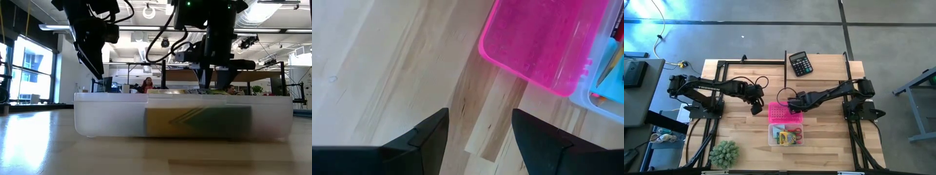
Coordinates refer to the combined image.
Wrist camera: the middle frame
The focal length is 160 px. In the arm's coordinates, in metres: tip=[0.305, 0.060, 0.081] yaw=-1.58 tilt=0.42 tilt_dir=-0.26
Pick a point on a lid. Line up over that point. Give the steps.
Lid: pixel (546, 43)
Spot straight below the gripper: (469, 107)
Error right in the image ≈ 0.111 m
Error up in the image ≈ 0.090 m
Image right, in the arm's axes = (cos(yaw), sin(yaw)) = (cos(-1.58), sin(-1.58)) = (-0.009, -1.000)
Image up, in the arm's axes = (-sin(yaw), cos(yaw)) = (1.000, -0.009)
Move = error right × image right + error up × image up = 0.111 × (-0.009, -1.000) + 0.090 × (1.000, -0.009) = (0.089, -0.112) m
Goal = tip + move = (0.305, 0.060) + (0.089, -0.112) = (0.394, -0.052) m
Distance to move = √(0.089² + (-0.112)²) = 0.143 m
Lined up before the move (within 0.02 m)? 0.143 ≥ 0.02, so no
